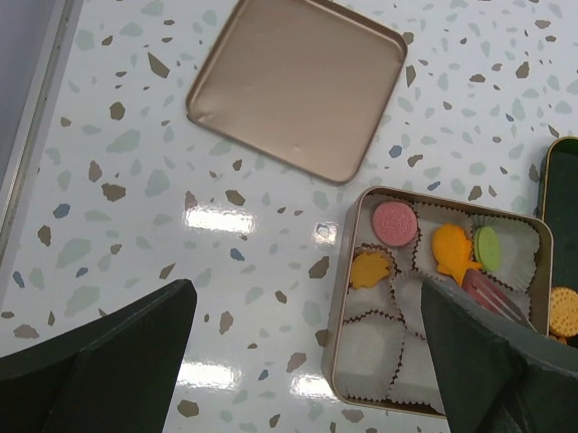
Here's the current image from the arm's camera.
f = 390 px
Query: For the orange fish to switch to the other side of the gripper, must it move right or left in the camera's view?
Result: Left.
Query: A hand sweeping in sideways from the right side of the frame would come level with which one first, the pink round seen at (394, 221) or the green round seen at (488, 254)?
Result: The green round.
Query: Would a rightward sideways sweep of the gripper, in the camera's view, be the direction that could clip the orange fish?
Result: Yes.
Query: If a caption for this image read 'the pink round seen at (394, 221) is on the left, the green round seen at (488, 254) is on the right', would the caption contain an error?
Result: No.
